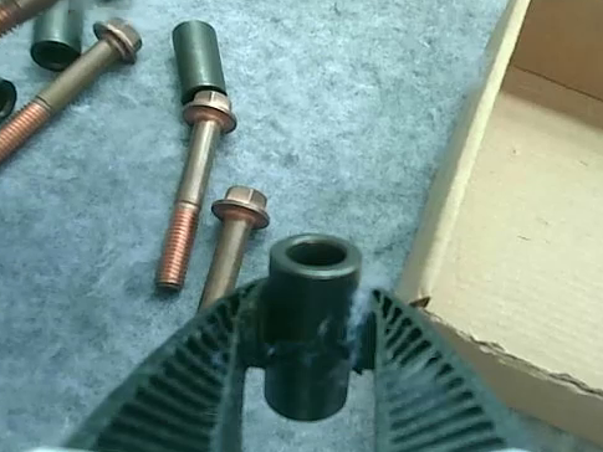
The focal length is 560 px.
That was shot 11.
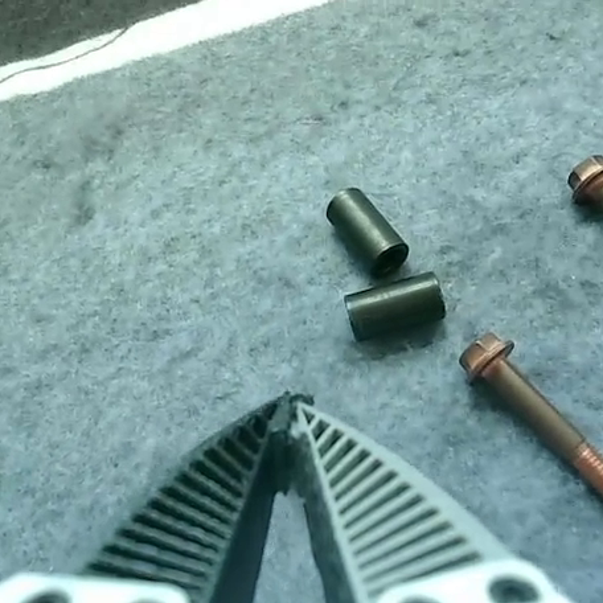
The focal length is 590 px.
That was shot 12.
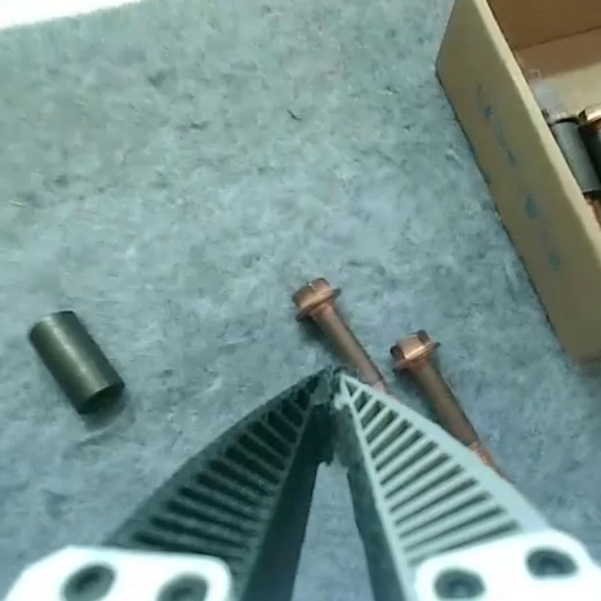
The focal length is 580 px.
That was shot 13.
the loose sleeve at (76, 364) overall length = 1.5 inches
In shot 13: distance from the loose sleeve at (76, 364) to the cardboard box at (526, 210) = 6.9 inches
